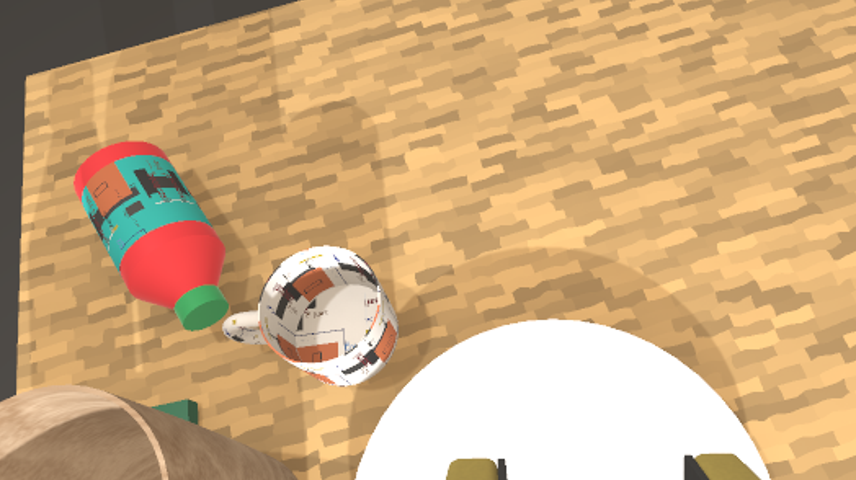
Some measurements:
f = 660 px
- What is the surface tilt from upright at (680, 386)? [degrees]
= 57
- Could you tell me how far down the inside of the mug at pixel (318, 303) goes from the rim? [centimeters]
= 6.0
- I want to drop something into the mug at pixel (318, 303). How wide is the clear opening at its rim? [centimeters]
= 7.1
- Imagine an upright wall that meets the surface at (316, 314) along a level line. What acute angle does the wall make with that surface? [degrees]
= 89
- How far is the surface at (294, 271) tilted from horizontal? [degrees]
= 89
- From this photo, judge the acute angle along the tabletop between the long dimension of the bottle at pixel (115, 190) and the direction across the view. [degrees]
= 54
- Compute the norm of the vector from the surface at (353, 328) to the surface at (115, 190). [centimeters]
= 18.0
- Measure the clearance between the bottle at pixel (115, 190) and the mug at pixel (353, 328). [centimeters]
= 1.8
